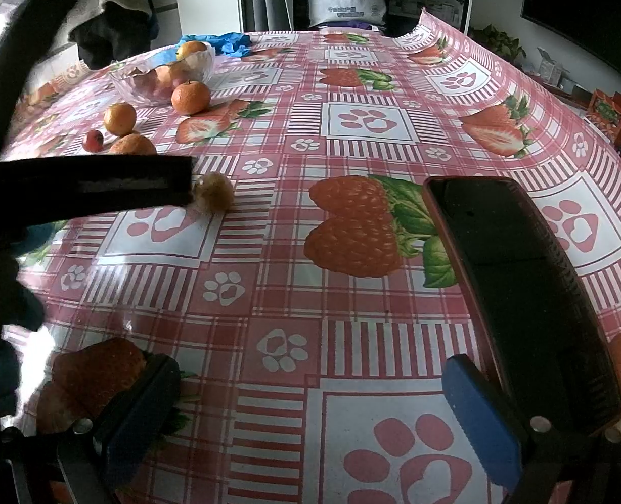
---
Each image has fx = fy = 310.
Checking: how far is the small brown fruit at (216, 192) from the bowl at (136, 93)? Roughly 22.5 centimeters.
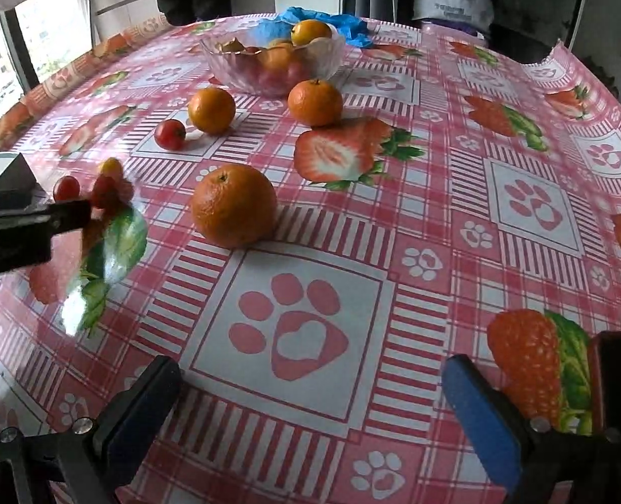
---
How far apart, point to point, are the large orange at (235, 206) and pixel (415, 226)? Roughly 9.0 centimeters.
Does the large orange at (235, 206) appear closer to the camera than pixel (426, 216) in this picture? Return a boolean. True
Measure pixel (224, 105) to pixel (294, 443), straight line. Roughly 20.3 centimeters.
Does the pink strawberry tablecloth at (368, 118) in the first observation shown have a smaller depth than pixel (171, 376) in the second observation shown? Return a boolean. False
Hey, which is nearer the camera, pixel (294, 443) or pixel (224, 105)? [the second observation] Pixel (294, 443).
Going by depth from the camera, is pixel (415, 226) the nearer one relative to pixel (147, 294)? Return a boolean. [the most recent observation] False
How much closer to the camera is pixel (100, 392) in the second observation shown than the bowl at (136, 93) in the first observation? 16.3 centimeters.
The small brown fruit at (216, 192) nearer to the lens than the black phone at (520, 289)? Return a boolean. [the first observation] False
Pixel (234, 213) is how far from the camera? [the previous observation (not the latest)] Roughly 17.0 centimeters.
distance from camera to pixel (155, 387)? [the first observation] Roughly 8.3 centimeters.
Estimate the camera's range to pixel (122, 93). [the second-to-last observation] Roughly 26.6 centimeters.
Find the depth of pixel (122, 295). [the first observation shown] Roughly 13.5 centimeters.
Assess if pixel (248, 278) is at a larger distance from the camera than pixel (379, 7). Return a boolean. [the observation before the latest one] False
